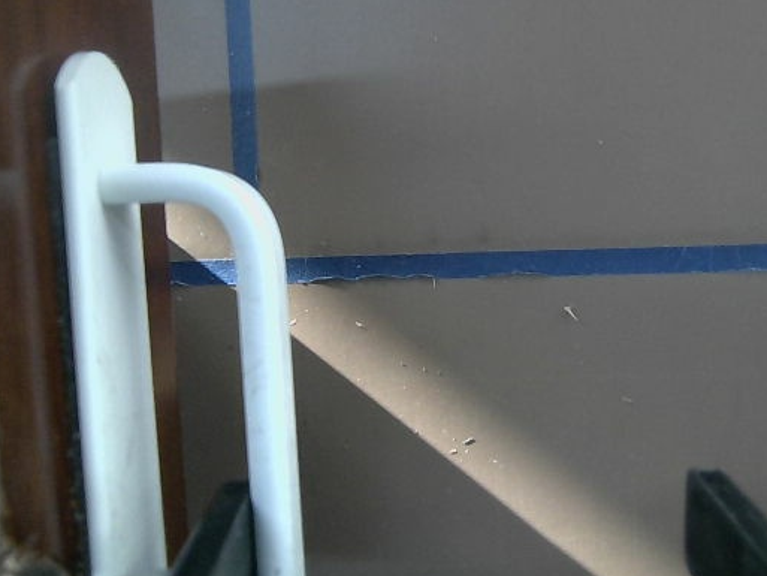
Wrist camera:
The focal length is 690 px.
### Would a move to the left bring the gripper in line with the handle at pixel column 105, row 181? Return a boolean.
true

